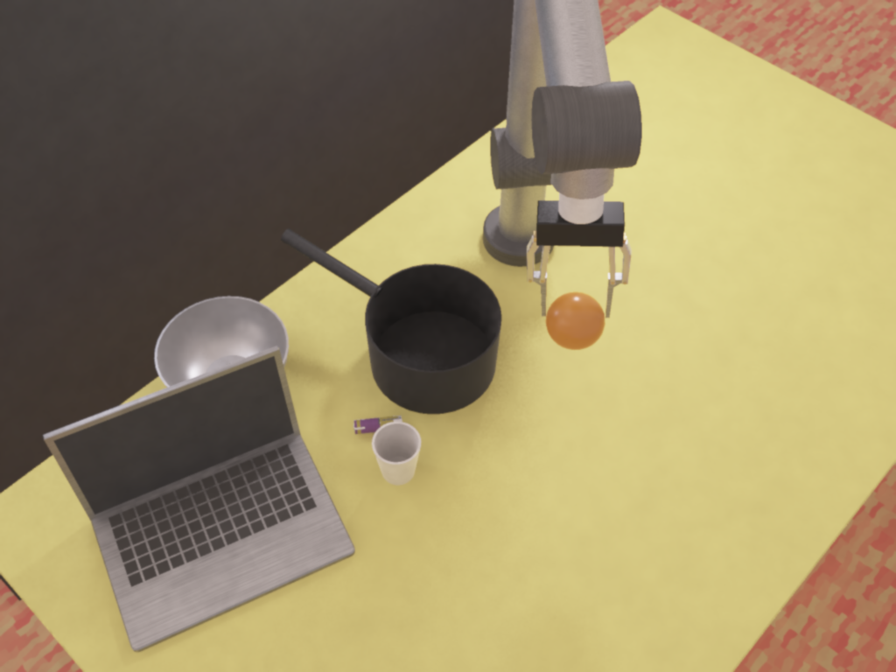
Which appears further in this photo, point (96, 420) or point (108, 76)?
point (108, 76)

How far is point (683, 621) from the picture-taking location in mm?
1322

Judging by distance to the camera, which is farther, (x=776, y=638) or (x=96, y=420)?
(x=776, y=638)

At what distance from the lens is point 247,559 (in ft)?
4.445

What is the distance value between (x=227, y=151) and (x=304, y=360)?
0.479m

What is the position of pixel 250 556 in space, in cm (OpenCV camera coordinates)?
(-26.5, 29.6, 135.8)

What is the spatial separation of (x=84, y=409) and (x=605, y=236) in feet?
3.878

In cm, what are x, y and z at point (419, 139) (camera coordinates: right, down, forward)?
(-6.4, -44.0, 226.4)

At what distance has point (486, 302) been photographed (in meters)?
1.529

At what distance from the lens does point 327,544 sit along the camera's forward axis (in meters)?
1.368

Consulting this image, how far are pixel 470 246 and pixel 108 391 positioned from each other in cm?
78.0

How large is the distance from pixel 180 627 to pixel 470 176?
0.914m

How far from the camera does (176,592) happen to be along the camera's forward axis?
4.352 feet

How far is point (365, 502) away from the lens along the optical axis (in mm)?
1419

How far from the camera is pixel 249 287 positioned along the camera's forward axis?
210.2cm

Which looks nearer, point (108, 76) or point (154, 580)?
point (154, 580)

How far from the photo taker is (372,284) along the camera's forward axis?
4.932ft
